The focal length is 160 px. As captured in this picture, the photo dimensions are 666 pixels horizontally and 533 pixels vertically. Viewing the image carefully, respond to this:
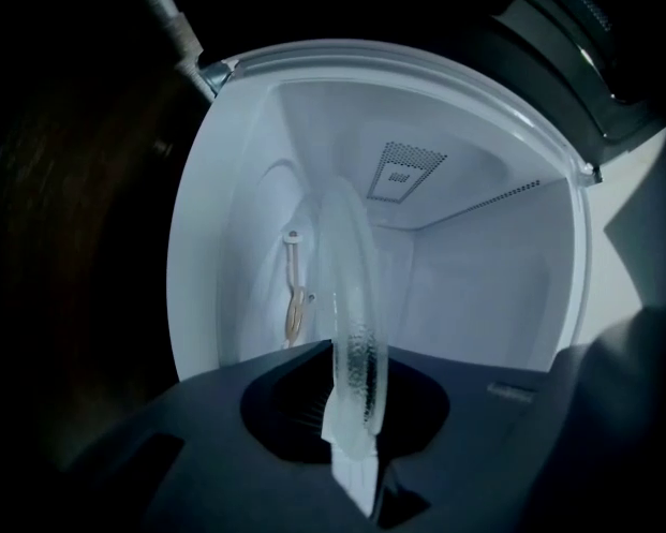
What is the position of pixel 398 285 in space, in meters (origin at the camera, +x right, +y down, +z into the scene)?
(0.132, 0.039, 0.313)

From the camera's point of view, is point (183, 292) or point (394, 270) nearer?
point (183, 292)

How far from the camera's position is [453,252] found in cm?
19.8

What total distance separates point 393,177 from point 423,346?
25.5cm

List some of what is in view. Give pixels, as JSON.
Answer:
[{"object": "vent grille", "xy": [401, 168]}, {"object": "turntable plate", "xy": [358, 312]}]

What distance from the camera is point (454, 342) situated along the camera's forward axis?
16.8cm

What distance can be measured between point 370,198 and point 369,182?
5.9cm

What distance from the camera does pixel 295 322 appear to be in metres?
0.18

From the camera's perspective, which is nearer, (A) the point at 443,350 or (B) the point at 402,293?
(A) the point at 443,350

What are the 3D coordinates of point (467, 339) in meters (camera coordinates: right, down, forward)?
(0.156, 0.086, 0.148)

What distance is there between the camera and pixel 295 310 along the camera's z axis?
6.79 inches

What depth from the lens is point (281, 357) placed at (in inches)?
3.10

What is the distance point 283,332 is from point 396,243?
0.852 ft

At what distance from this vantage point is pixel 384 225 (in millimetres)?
302

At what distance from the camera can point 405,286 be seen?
0.31m

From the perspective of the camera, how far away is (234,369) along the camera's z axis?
0.07 metres

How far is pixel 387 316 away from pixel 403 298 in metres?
0.05

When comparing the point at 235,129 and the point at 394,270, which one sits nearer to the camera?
the point at 235,129
